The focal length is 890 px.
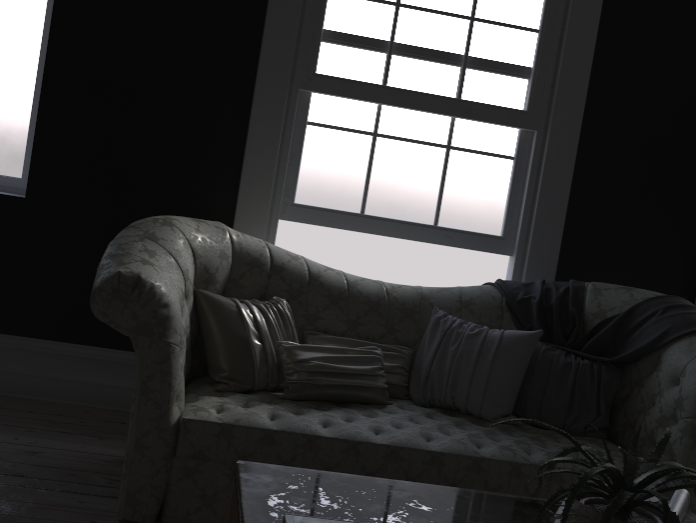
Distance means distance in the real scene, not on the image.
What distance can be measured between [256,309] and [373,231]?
121 centimetres

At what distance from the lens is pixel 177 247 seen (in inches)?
148

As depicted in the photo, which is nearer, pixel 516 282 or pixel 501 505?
pixel 501 505

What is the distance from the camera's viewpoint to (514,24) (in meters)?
4.98

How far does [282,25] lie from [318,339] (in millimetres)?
1734

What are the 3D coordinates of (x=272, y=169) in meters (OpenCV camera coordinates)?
(-0.41, -0.50, 4.78)

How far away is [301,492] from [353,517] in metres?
0.18

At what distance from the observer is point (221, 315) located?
3.85m

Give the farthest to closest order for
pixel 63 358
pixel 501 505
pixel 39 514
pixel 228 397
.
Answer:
pixel 63 358, pixel 228 397, pixel 39 514, pixel 501 505

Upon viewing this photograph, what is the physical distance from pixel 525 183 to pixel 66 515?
307cm

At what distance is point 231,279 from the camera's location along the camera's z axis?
4.17 meters

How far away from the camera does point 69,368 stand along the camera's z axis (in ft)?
15.8

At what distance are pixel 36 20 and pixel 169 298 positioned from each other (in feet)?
8.26

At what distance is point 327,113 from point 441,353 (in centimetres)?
156

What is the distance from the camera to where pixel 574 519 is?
187cm

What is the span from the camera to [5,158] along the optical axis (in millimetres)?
5018

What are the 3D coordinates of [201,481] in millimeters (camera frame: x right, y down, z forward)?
(-555, 830, 3340)

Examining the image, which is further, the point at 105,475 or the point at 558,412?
the point at 558,412

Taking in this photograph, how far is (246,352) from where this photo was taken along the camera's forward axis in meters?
3.81

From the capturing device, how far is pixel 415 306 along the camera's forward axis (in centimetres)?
445

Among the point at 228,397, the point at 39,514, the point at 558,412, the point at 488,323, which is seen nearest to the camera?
the point at 39,514

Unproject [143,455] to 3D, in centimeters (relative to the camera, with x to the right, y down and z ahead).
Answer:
(-76, 72, 328)
